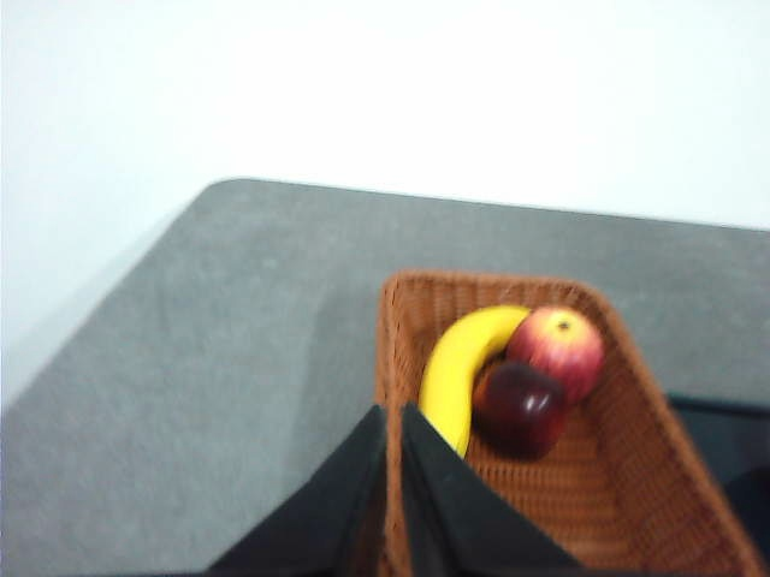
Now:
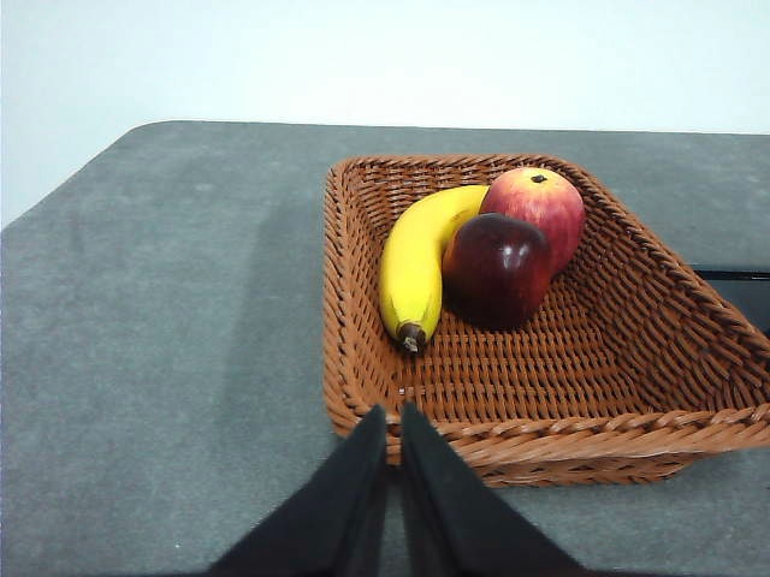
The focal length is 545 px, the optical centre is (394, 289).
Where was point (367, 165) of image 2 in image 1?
[416, 280]
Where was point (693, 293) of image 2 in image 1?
[681, 469]
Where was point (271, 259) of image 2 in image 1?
[325, 353]
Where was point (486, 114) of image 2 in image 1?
[530, 194]
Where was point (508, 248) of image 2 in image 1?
[531, 399]
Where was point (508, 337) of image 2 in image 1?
[524, 467]
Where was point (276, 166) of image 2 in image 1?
[333, 241]
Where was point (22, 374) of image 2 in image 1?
[124, 462]
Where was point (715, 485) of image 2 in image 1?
out of view
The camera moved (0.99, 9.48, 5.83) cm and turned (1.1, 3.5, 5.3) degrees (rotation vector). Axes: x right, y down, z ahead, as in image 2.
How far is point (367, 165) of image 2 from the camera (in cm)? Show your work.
In image 1: (416, 280)
Lens distortion: small
Without the rotation = (416, 280) rotated by (-1.1, -3.5, -5.3) degrees = (382, 290)
Parallax in y = 290 - 165 = 125 px
Pixels from centre = 290 - 289 = 1 px
Depth = (focal length * move down - pixels from centre * move ahead) / parallax = (545 * 9.48 - 1 * 5.83) / 125 = (5166.6 - 5.83) / 125 = 5160.77 / 125 = 41.3 cm
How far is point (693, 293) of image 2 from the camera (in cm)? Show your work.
In image 1: (681, 469)
Lens distortion: small
Without the rotation = (681, 469) rotated by (-1.1, -3.5, -5.3) degrees = (657, 450)
Parallax in y = 450 - 293 = 157 px
Pixels from centre = 450 - 289 = 161 px
Depth = (focal length * move down - pixels from centre * move ahead) / parallax = (545 * 9.48 - 161 * 5.83) / 157 = (5166.6 - 938.63) / 157 = 4227.97 / 157 = 26.9 cm
